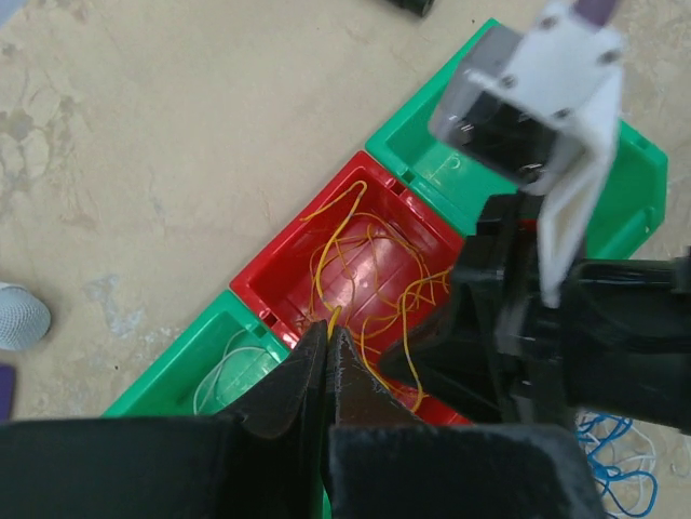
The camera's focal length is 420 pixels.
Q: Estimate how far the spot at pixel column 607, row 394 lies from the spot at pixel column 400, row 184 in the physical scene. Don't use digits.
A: One hundred sixty-four millimetres.
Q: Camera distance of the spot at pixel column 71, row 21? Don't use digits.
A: Three hundred seventy-eight millimetres.
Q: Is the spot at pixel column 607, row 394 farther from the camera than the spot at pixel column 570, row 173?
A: Yes.
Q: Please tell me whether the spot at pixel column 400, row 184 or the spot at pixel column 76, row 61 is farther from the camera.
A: The spot at pixel column 76, row 61.
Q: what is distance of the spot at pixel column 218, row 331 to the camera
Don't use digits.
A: Two hundred seventy-one millimetres.
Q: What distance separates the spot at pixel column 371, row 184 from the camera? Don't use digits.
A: Two hundred seventy-three millimetres.
